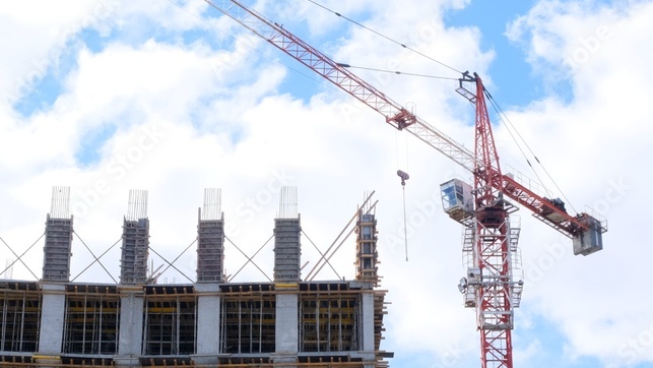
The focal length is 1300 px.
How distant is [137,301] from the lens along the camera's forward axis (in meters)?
59.9

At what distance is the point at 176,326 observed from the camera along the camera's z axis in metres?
60.2

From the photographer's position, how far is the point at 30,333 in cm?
6159

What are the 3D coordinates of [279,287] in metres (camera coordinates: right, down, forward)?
(-2.14, 4.72, 59.61)

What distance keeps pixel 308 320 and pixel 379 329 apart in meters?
4.63

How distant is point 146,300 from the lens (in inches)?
2364

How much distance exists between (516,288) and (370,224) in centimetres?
1915

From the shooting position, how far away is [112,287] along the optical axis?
59.9m

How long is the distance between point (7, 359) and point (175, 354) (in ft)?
24.5

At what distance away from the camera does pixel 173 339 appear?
60.4 metres

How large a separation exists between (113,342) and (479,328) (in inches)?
978

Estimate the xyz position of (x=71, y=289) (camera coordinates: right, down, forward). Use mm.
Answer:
(-11658, 4808, 59563)

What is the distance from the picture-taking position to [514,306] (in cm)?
7775

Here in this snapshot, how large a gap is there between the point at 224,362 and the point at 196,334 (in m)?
1.86

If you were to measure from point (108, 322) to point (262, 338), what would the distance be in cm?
731

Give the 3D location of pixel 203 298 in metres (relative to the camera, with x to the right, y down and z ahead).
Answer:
(-5.63, 5.24, 59.72)

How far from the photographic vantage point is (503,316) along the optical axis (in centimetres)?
7738

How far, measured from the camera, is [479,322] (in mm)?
77136
